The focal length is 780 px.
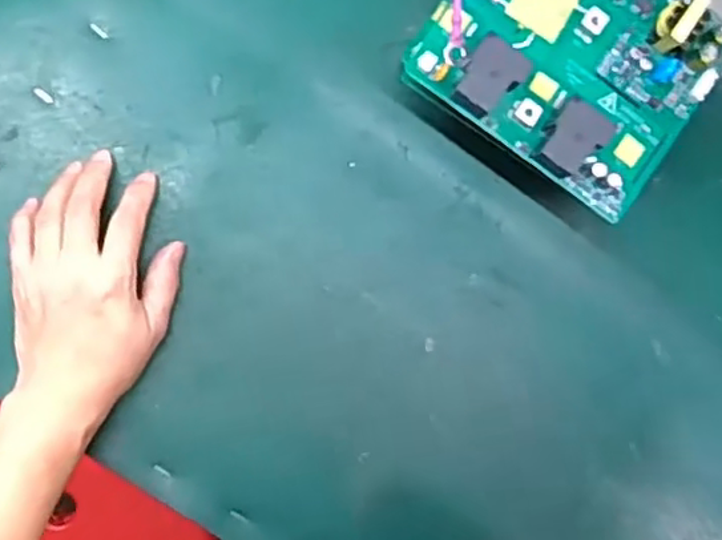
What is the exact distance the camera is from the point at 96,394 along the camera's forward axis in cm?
39.0

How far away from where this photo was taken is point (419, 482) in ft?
1.474

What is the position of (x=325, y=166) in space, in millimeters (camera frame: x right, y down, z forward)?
(-20, -58, 449)

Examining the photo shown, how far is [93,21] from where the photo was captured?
440mm

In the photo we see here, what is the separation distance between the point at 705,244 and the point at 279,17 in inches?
11.31

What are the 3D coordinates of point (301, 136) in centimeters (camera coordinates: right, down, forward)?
(-3.4, -7.5, 44.8)

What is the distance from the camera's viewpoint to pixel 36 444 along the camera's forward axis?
366 millimetres

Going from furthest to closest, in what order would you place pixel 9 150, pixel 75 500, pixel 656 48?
pixel 75 500
pixel 9 150
pixel 656 48

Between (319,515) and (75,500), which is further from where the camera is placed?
(75,500)

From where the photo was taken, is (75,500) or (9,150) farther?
(75,500)

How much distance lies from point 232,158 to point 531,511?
0.888ft

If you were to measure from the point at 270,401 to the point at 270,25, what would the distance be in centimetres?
21.4

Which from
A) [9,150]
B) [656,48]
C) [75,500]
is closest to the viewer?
[656,48]

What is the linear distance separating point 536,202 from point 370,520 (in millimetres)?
212

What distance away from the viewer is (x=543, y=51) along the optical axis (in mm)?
387

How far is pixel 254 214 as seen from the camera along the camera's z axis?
442 millimetres

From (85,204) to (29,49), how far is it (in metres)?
0.097

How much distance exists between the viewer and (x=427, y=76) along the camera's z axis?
377 mm

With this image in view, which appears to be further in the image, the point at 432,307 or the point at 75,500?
the point at 75,500

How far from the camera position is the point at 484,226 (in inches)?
18.03

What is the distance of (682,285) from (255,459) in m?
0.278

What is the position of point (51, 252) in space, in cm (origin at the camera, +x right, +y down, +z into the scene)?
(-15.9, -0.8, 40.2)

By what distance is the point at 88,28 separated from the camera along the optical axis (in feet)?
1.440
